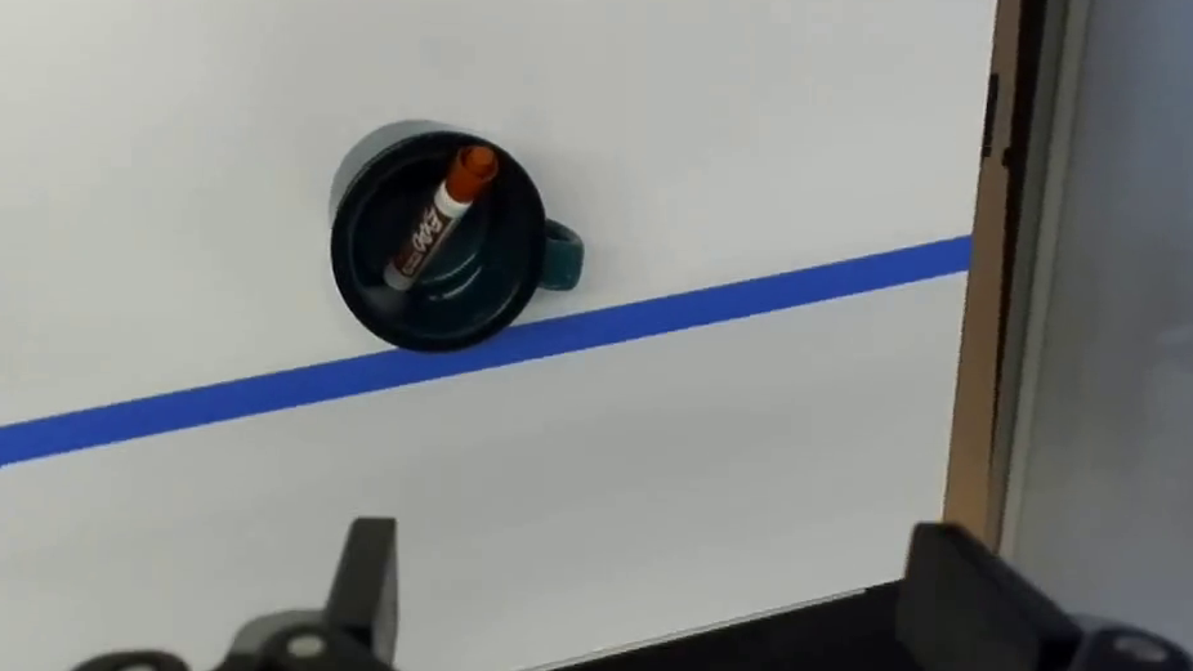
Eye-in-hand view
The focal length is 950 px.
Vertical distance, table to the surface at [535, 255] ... 9.6cm
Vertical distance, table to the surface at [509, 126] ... 0.0cm
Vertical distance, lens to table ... 52.8cm
